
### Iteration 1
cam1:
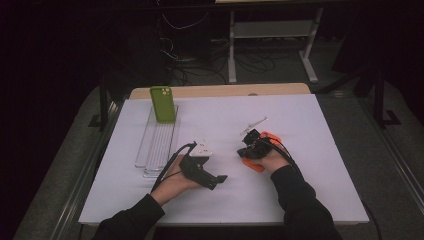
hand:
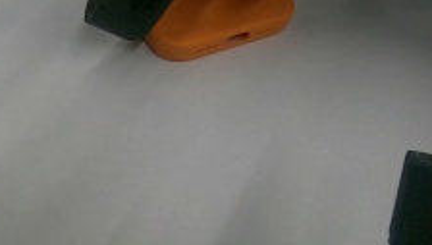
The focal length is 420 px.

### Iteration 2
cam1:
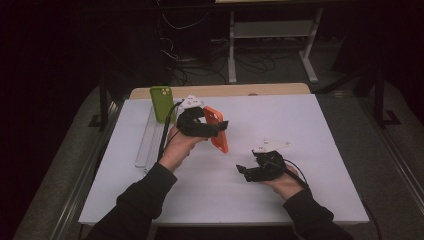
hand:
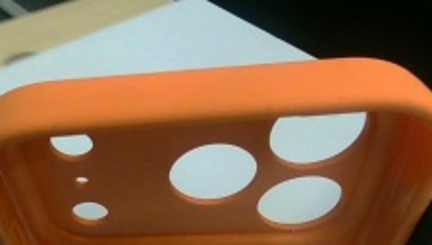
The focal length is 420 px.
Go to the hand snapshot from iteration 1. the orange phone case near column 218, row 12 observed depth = 0.20 meters.
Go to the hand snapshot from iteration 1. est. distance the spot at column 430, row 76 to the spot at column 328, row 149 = 0.07 meters.
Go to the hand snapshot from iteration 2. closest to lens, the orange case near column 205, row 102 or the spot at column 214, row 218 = The orange case near column 205, row 102.
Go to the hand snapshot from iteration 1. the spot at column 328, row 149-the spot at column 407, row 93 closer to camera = The spot at column 328, row 149.
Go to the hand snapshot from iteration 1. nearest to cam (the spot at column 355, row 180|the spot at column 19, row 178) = The spot at column 19, row 178.
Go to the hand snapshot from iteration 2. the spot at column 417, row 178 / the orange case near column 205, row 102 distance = 0.04 meters.
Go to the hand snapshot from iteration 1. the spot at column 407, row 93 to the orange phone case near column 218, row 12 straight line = 0.09 meters.
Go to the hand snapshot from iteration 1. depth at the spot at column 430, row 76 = 0.22 meters.
